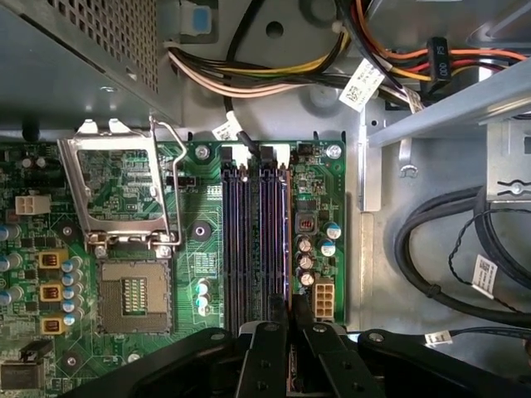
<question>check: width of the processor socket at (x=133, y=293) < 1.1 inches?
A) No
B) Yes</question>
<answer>A) No</answer>
